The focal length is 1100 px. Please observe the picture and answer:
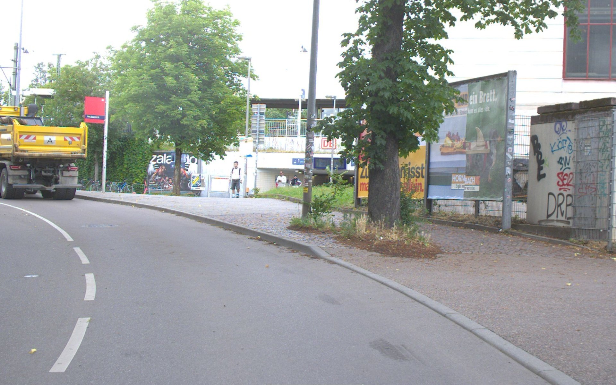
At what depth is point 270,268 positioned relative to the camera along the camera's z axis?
1641 centimetres

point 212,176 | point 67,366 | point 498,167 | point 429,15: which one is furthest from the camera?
point 212,176

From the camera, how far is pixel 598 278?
15067mm

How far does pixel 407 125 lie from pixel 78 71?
54.4 metres

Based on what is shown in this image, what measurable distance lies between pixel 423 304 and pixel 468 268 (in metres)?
3.96

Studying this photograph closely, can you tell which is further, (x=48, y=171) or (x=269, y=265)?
(x=48, y=171)

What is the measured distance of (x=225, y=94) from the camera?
182 ft

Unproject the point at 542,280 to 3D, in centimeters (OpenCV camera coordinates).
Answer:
(312, 120, 1448)

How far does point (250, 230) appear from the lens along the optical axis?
76.9 feet

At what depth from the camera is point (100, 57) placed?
7289 centimetres

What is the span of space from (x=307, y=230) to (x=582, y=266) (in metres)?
6.97

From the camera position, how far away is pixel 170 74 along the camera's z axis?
179 feet

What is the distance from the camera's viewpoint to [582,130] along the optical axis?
849 inches

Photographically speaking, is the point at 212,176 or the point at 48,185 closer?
the point at 48,185

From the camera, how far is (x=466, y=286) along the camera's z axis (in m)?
13.7

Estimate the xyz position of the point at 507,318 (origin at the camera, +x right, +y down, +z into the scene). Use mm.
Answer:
(2018, 1292, 10987)

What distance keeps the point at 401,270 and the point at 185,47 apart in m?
39.8

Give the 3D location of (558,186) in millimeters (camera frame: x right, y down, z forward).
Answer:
(5127, -45, 22332)

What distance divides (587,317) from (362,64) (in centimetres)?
1008

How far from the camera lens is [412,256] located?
1755cm

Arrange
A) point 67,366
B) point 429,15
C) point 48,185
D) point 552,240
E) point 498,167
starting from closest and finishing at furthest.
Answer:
point 67,366 < point 429,15 < point 552,240 < point 498,167 < point 48,185

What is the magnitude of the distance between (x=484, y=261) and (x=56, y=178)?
79.4 ft
